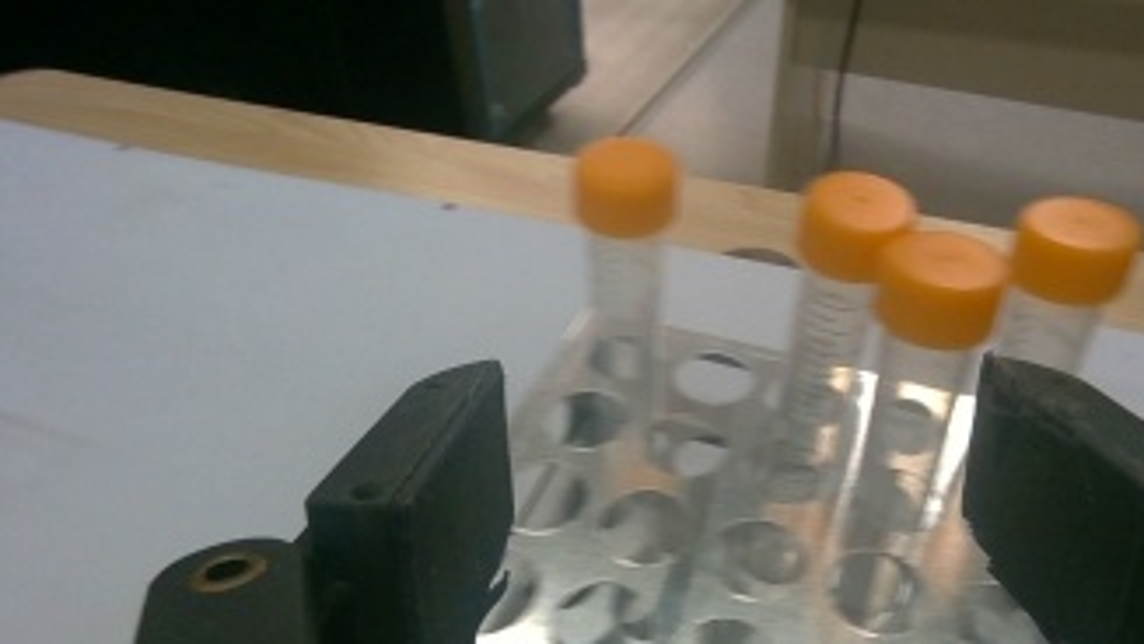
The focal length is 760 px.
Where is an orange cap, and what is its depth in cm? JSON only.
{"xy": [858, 215], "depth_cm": 13.6}
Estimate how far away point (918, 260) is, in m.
0.124
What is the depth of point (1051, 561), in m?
0.085
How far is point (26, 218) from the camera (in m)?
0.362
